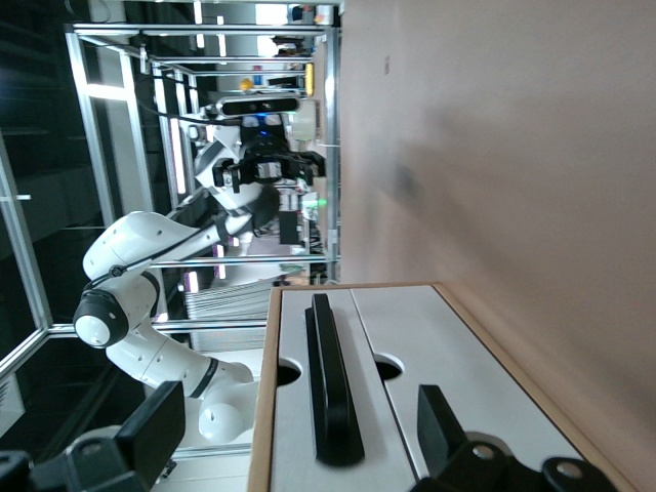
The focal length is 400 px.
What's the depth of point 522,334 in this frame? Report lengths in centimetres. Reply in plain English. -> Seen from the camera, point 522,334 lies at a depth of 30.6 centimetres.
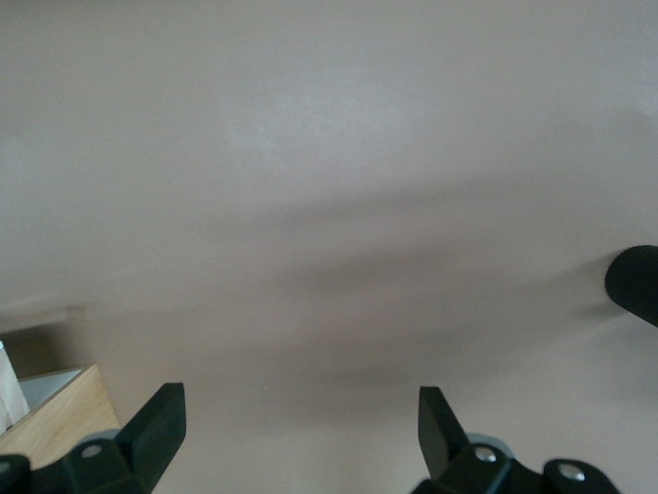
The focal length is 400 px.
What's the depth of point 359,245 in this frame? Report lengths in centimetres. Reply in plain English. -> Seen from the camera, point 359,245 lies at a depth of 54.8 centimetres.
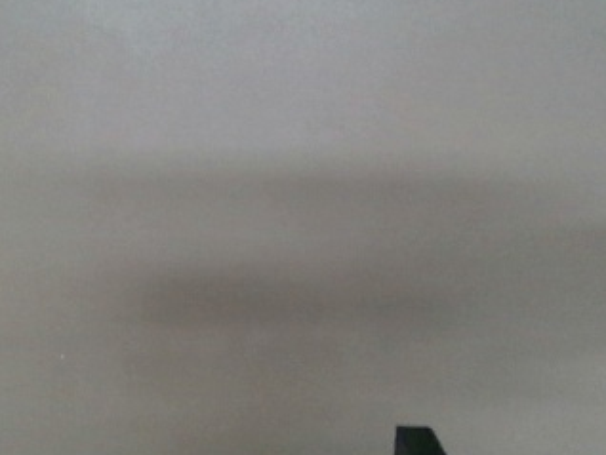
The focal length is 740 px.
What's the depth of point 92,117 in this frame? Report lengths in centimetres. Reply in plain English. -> Seen from the camera, point 92,117 lies at a depth of 51.2 centimetres.
